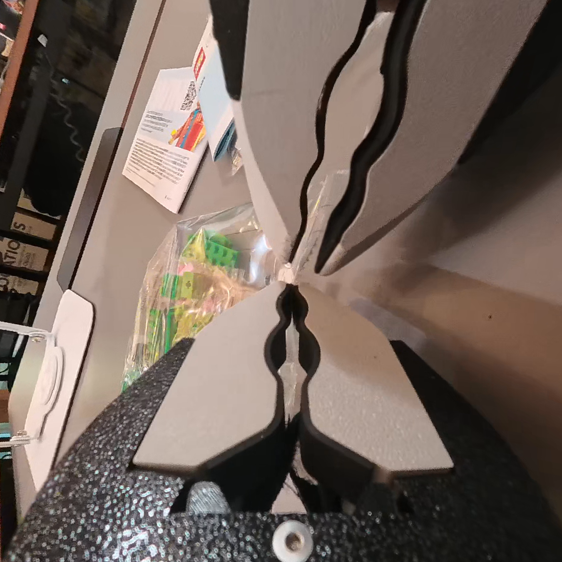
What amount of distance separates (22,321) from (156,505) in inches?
99.30

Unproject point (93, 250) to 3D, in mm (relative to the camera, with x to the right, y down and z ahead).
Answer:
(-247, -36, 455)

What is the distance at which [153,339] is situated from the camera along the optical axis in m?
0.232

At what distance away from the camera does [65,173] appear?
161.9 cm

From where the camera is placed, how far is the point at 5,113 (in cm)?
133.7

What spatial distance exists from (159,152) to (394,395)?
1.169ft

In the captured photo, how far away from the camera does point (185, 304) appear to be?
0.209 meters

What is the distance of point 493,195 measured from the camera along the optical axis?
117 mm

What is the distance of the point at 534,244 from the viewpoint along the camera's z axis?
0.342 ft

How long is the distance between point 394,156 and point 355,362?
0.058 meters

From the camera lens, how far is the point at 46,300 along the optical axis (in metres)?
0.583

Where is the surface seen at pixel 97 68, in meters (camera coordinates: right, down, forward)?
(-1.720, -1.955, 3.393)

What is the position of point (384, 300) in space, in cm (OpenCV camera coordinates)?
(4.2, 0.9, 13.5)

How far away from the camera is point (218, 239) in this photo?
0.215 metres

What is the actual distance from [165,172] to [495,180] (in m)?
0.282

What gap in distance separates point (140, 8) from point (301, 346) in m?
0.678

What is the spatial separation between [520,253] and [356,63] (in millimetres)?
134

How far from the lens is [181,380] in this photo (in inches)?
3.18
